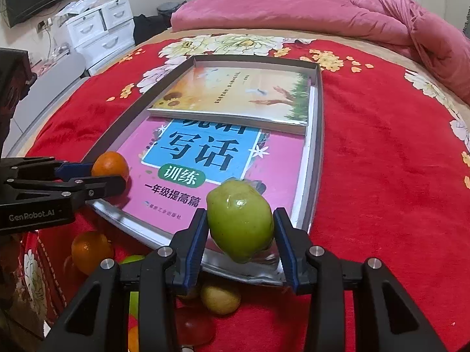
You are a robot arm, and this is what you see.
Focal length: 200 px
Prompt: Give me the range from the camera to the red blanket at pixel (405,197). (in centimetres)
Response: 13.7

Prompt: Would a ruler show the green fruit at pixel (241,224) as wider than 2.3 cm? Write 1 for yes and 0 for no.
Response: 1

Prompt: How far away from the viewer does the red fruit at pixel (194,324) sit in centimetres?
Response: 9.0

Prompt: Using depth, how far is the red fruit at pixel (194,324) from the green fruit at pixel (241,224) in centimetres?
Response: 7.6

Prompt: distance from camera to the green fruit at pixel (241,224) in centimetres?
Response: 9.9

